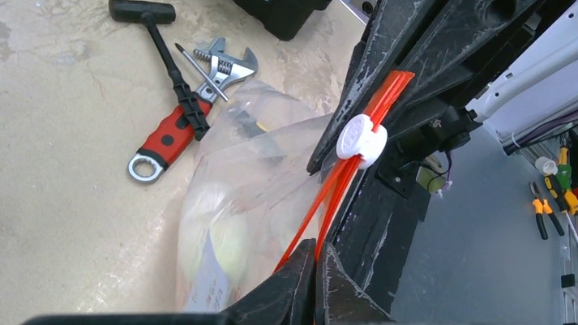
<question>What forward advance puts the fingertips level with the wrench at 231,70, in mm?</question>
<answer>354 mm</answer>
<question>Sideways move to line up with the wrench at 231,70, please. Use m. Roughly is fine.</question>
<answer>0.13 m to the left</answer>
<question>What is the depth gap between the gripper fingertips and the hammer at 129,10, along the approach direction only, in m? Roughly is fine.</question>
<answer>0.36 m</answer>
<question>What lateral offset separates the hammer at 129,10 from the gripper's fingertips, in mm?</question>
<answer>240 mm to the left</answer>
